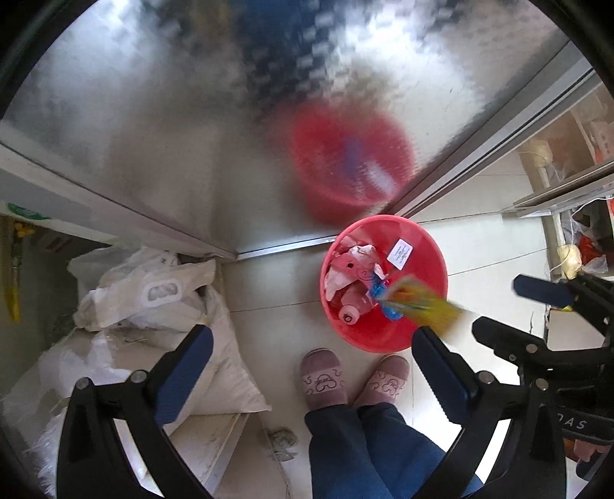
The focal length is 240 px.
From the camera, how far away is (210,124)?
0.343ft

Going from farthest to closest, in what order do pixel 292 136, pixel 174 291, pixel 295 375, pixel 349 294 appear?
1. pixel 295 375
2. pixel 349 294
3. pixel 174 291
4. pixel 292 136

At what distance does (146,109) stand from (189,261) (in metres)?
0.35

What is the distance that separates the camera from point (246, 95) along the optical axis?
3.57 inches

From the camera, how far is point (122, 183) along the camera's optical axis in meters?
0.12

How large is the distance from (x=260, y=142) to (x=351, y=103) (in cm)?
6.2

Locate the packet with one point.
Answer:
(422,304)

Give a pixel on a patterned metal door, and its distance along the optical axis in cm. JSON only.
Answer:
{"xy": [191, 133], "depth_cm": 10.6}

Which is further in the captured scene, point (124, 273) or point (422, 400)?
point (422, 400)

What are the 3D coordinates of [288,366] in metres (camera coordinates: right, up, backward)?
(-0.053, -0.274, -0.540)

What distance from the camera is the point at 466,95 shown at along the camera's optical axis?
0.10m

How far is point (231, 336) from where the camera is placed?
43.1cm

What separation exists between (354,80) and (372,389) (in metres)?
0.60

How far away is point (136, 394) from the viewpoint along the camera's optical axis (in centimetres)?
5.1

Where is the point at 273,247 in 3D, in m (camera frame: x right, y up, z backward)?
(-0.083, 0.023, -0.525)

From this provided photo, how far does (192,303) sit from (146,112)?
368 millimetres

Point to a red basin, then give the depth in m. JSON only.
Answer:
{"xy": [432, 245], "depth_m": 0.339}

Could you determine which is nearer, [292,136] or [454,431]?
[292,136]

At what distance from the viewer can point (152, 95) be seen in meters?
0.07

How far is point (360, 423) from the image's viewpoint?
0.43 meters
